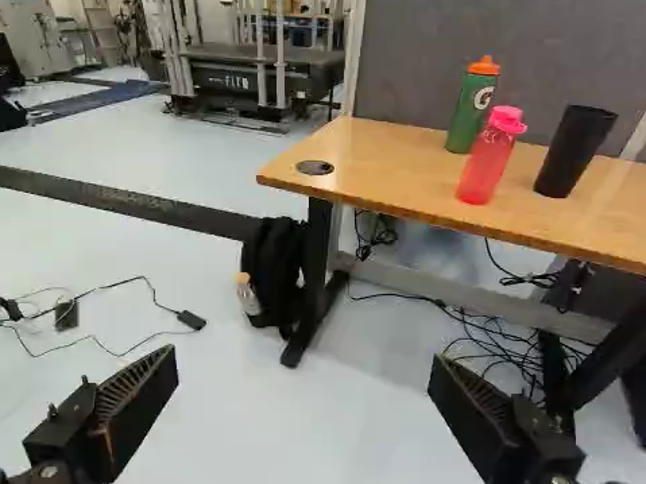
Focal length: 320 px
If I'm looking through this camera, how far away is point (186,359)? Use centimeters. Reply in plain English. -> Point (186,359) has a depth from the camera of 110.7 cm.
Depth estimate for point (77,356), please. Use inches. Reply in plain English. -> The camera sees point (77,356) at a depth of 42.3 in.
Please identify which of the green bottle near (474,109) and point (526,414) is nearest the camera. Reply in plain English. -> In the depth comparison of the green bottle near (474,109) and point (526,414), the closer one is point (526,414).
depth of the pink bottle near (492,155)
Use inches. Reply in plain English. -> The distance from the camera to the pink bottle near (492,155) is 25.4 in.
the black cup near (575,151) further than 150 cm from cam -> nope
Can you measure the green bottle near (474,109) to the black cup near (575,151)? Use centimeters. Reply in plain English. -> Measured in 3D, the distance from the green bottle near (474,109) to the black cup near (575,151) is 27.8 cm.
